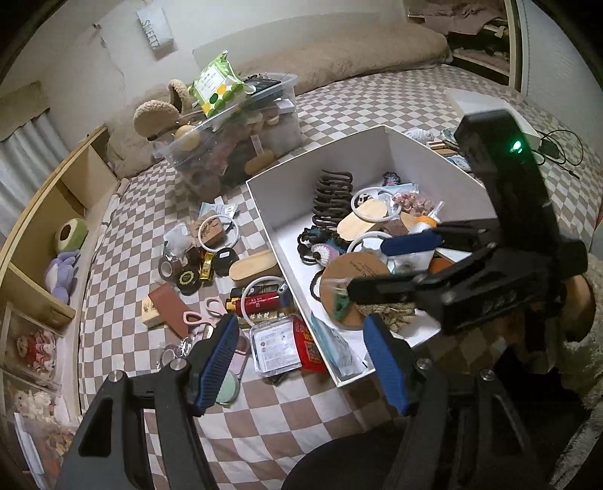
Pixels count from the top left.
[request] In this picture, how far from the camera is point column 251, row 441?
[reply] The distance from the camera to point column 251, row 441 is 22.0 centimetres.
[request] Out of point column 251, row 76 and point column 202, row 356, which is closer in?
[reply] The nearer to the camera, of point column 251, row 76 and point column 202, row 356, is point column 202, row 356.
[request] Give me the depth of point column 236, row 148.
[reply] The distance from the camera to point column 236, row 148 is 49.2 centimetres.
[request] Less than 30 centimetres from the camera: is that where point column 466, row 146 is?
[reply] Yes.
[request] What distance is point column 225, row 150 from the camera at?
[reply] Looking through the camera, point column 225, row 150 is about 47.7 centimetres away.
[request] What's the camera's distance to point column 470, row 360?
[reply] Point column 470, row 360 is at a depth of 21.8 centimetres.
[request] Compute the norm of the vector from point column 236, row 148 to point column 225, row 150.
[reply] From point column 236, row 148 to point column 225, row 150 it is 2.7 centimetres.
